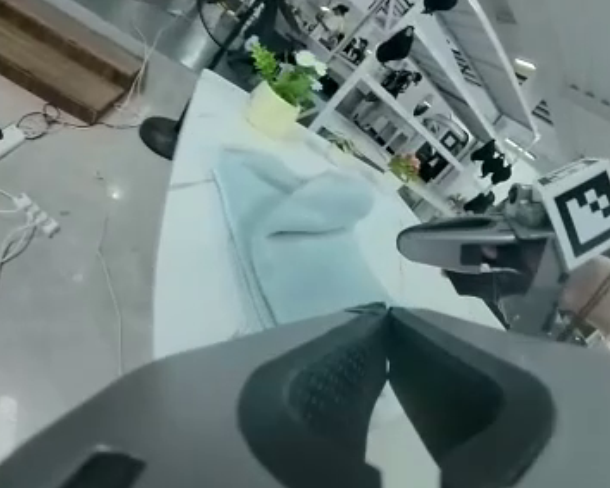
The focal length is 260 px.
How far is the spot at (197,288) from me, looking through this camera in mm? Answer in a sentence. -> The camera sees the spot at (197,288) at a depth of 214 millimetres.
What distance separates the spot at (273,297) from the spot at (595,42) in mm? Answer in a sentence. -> The vector from the spot at (273,297) to the spot at (595,42) has a length of 3214 millimetres.
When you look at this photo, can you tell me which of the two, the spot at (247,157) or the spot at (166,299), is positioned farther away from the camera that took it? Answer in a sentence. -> Between the spot at (247,157) and the spot at (166,299), the object deeper in the scene is the spot at (247,157).
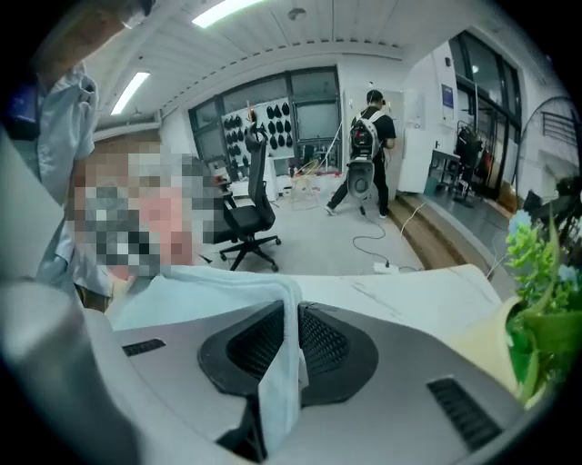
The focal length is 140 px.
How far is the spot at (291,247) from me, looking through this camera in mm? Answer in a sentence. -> The camera sees the spot at (291,247) at a depth of 1439 millimetres.
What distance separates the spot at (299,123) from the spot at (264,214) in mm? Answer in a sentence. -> The vector from the spot at (299,123) to the spot at (264,214) has a length of 2430 millimetres.
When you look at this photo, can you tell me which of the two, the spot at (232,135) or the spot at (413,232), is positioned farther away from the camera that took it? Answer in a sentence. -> Between the spot at (232,135) and the spot at (413,232), the object deeper in the scene is the spot at (232,135).
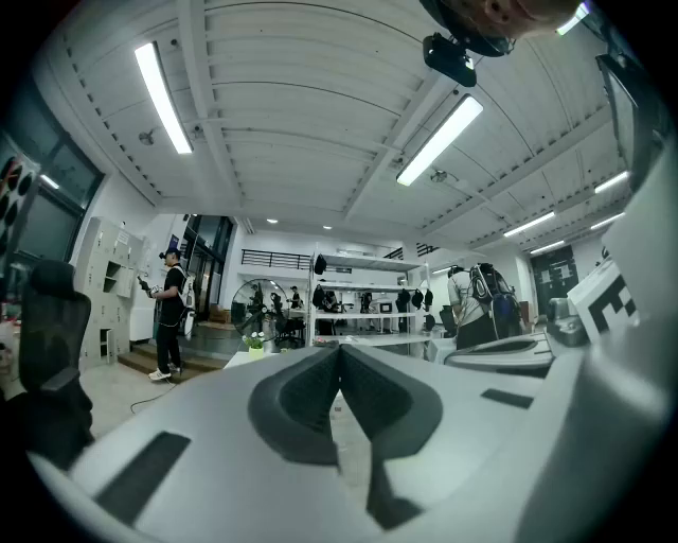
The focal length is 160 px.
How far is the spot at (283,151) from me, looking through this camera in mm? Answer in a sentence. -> The camera sees the spot at (283,151) at a depth of 1645 millimetres.
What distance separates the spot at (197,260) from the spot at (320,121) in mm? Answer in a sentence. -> The vector from the spot at (197,260) to the spot at (320,121) has a length of 5385 millimetres.
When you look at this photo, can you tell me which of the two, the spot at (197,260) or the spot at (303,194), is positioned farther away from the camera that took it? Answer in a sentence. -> Between the spot at (197,260) and the spot at (303,194), the object deeper in the scene is the spot at (197,260).
